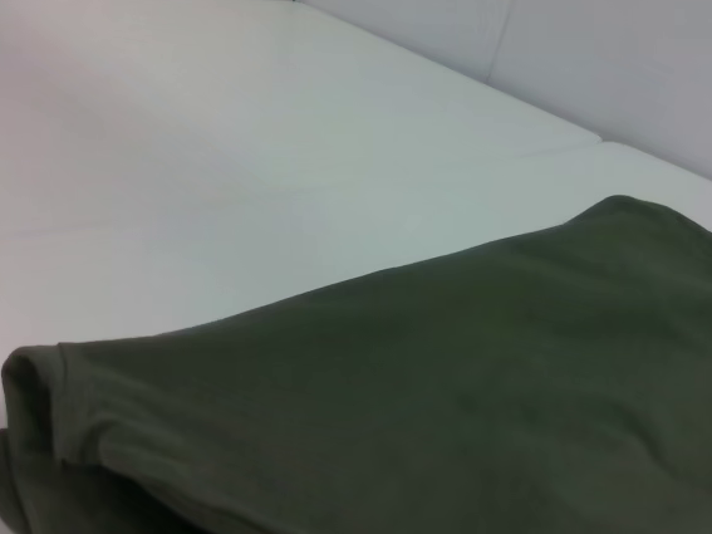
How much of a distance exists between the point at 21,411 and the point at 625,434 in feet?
0.91

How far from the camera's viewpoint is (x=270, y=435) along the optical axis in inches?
12.47

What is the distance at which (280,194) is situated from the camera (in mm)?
570

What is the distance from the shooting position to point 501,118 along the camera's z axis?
91.8 cm

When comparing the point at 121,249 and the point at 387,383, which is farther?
the point at 121,249

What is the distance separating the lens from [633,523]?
1.078 feet

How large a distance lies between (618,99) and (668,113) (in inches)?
2.47

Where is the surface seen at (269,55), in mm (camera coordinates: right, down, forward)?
(-103, -251, 917)

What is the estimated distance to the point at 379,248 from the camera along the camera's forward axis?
20.74 inches

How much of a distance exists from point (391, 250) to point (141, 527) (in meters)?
0.30

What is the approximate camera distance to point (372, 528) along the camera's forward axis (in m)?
0.29

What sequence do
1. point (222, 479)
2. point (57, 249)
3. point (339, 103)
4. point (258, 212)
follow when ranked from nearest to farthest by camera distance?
point (222, 479) → point (57, 249) → point (258, 212) → point (339, 103)

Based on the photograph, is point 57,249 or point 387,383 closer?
point 387,383

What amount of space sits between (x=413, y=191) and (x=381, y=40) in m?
0.57

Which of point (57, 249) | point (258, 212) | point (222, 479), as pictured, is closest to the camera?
point (222, 479)

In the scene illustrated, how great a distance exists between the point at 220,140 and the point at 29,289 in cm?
28.2

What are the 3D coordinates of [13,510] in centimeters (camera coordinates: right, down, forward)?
(-11.9, 8.5, 26.6)

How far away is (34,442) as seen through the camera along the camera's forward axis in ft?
0.93

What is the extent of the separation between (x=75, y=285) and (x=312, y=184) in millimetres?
242

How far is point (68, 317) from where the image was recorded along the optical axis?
0.37 metres

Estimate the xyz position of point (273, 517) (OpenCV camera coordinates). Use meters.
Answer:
(-0.030, 0.092, 0.281)

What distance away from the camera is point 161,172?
1.818 feet

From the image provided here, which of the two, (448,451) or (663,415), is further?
(663,415)
